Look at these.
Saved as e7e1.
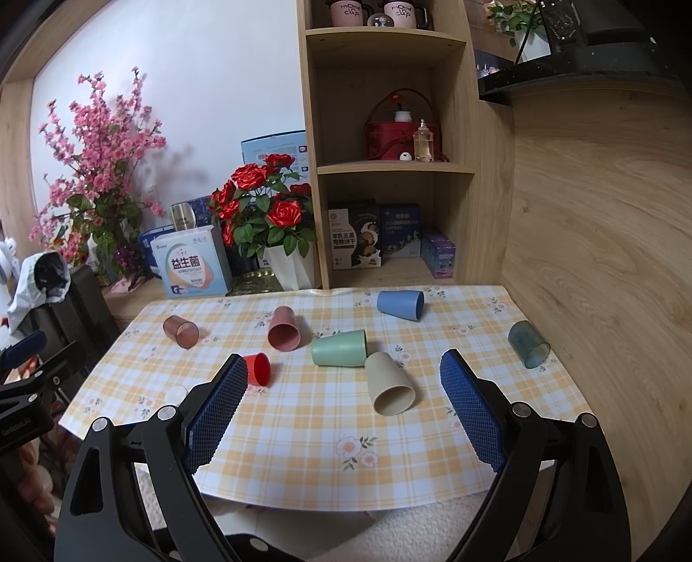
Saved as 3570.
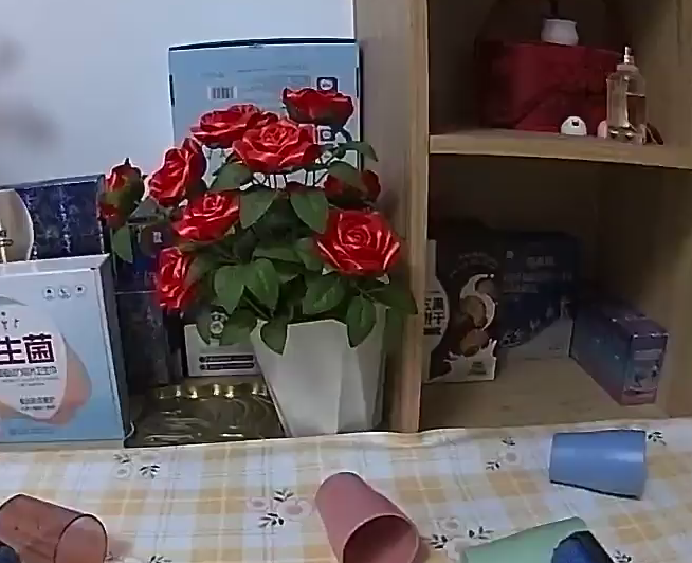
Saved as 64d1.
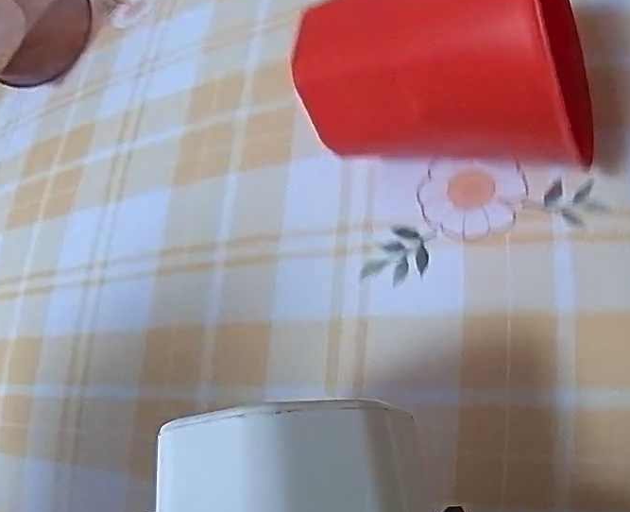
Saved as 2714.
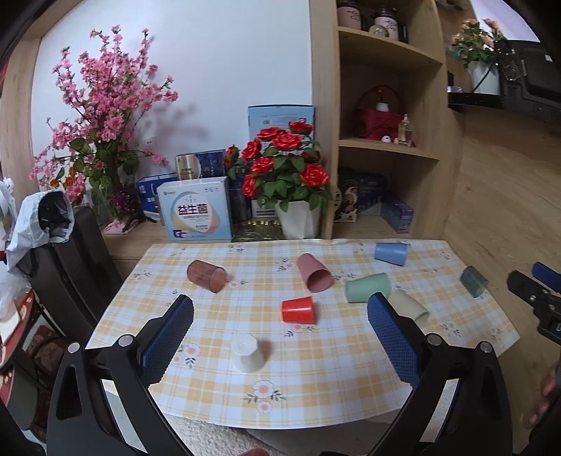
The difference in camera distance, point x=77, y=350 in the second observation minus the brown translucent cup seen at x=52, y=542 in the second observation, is 292 mm.
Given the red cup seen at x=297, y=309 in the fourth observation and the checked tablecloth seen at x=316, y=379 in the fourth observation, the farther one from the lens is the red cup.
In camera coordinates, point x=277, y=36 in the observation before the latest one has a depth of 222 mm.
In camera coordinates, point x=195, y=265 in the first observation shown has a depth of 820 mm.
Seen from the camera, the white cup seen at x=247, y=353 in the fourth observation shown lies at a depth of 325 mm.
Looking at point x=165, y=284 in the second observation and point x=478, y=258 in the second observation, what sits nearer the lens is point x=165, y=284 in the second observation.
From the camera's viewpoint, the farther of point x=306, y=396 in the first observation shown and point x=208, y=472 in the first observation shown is point x=306, y=396 in the first observation shown.
